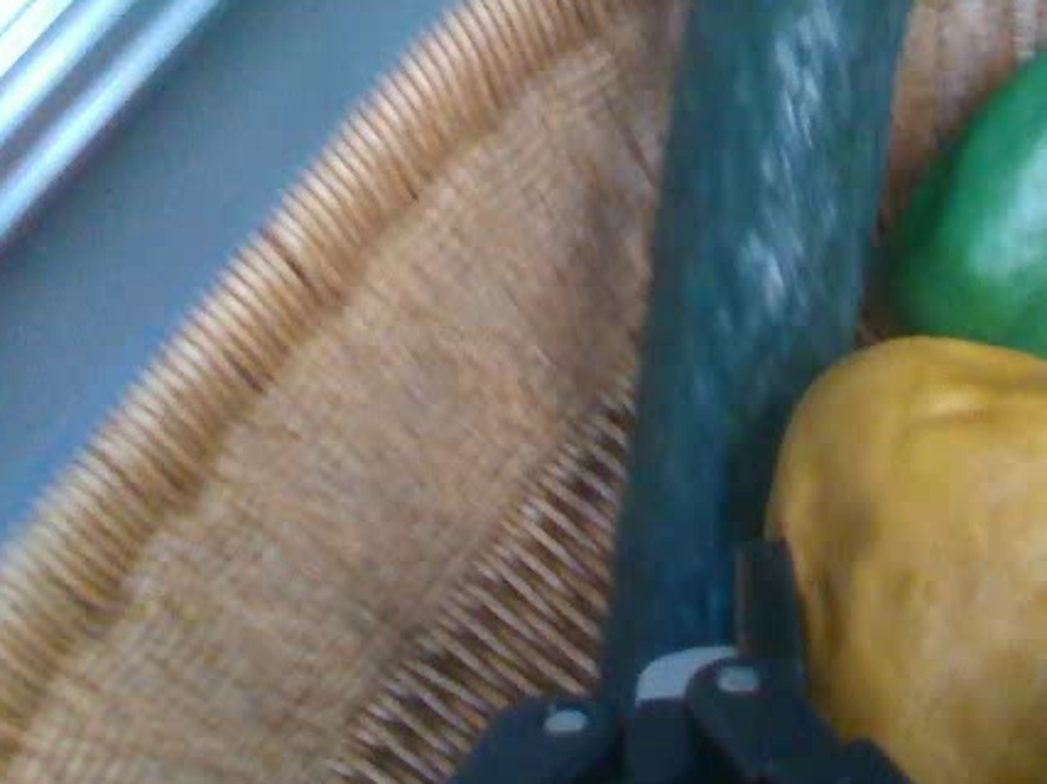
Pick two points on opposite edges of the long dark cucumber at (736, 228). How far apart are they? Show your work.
Physical size ≈ 3.5 cm
Edge pixels: (661, 213), (867, 255)
Size in the image = √((867 - 661)² + (255 - 213)²) = 210 px
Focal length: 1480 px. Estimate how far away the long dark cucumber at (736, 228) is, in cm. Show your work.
Distance = focal length · physical size / size in the image = 1480 · 3.5 / 210 = 24.7 cm
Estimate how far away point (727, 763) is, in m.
0.12
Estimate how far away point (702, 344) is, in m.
0.24
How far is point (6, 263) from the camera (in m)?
0.35
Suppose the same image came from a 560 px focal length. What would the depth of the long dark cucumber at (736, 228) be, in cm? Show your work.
Distance = focal length · physical size / size in the image = 560 · 3.5 / 210 = 9.3 cm
